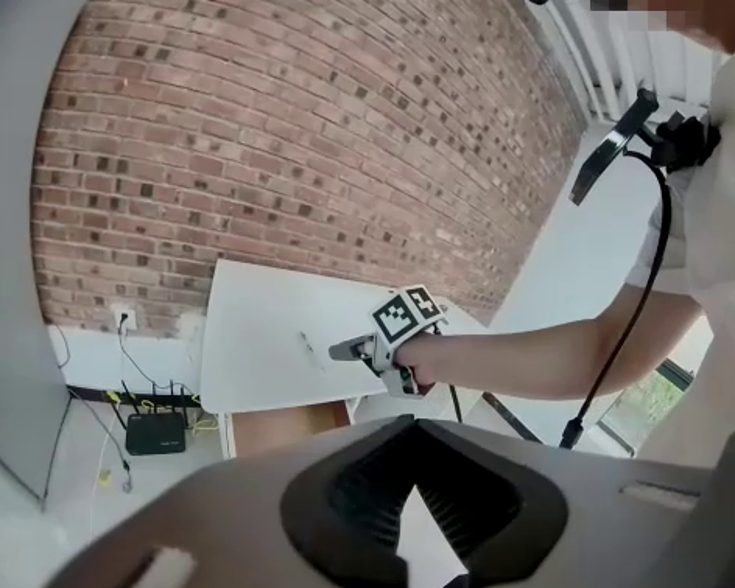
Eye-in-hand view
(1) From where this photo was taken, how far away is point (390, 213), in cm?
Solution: 100.9 centimetres.
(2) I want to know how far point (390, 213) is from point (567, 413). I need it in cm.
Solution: 189.2 centimetres.
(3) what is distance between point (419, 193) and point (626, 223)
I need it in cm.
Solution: 158.6 centimetres.
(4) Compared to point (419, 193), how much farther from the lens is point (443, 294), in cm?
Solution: 40.4 centimetres.
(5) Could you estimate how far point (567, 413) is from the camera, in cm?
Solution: 124.8 centimetres.
